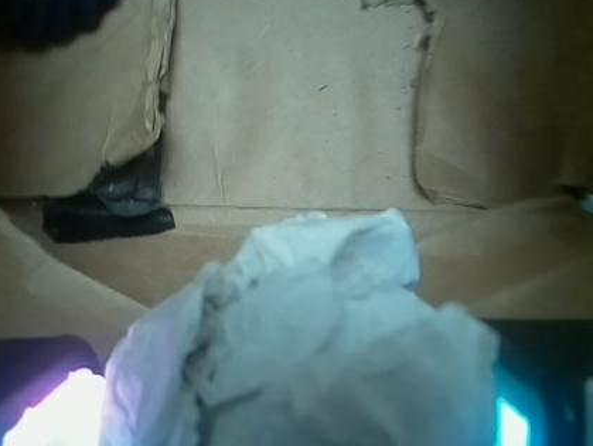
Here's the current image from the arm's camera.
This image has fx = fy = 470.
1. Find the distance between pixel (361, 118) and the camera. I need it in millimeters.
183 millimeters from the camera.
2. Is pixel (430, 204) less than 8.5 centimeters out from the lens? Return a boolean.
False
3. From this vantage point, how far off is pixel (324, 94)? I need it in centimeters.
18.4 centimeters.
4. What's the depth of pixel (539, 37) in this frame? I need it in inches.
Depth: 7.1 inches.
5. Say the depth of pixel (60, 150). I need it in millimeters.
The depth is 178 millimeters.
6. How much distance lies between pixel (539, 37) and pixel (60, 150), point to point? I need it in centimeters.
It comes to 19.3 centimeters.
